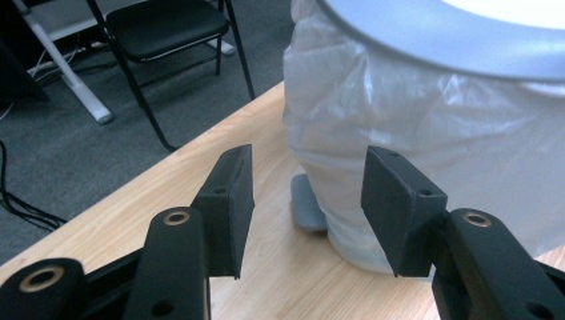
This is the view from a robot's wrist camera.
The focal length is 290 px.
- distance from the spot at pixel 445,92 to the spot at pixel 525,200? I need it in inches.
= 3.0
- In this picture, how far from the camera is the spot at pixel 445,92? I need it in inches.
= 4.1
- Which is the more distant of the spot at pixel 539,84 and the spot at pixel 33,30?
= spot at pixel 33,30
- What's the camera's distance to the spot at pixel 525,200? I need it in inches.
= 5.3
- Identify the one closer to the camera: the spot at pixel 432,52 or the spot at pixel 196,74.
= spot at pixel 432,52
